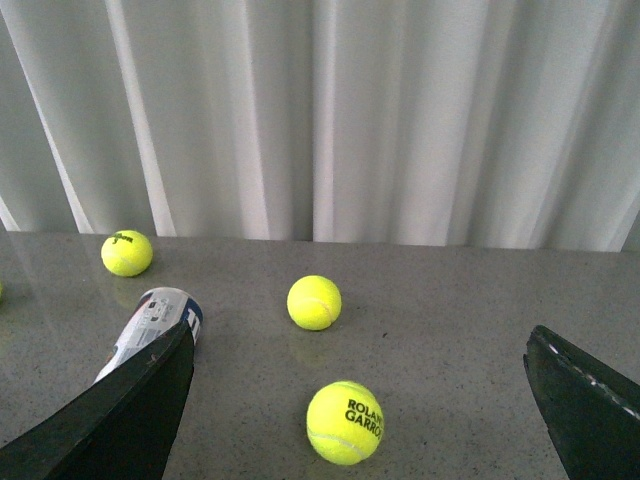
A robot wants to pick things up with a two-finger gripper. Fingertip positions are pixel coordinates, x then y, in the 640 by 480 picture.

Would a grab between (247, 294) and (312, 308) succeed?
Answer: No

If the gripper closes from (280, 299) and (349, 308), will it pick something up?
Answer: Yes

